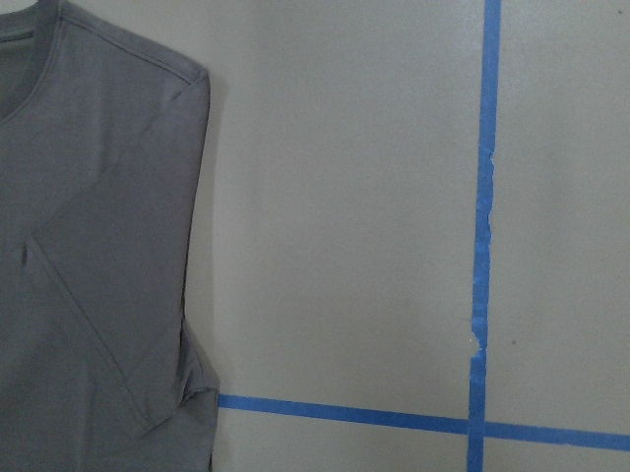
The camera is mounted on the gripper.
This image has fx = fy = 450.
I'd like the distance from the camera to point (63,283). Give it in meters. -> approximately 0.350 meters
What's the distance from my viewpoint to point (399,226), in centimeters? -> approximately 30.5 centimeters
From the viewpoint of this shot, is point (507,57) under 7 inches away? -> nope
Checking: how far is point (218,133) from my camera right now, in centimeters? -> approximately 33.2 centimeters
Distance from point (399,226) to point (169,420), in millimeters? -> approximately 216 millimeters
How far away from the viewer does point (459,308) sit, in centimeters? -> approximately 29.6 centimeters
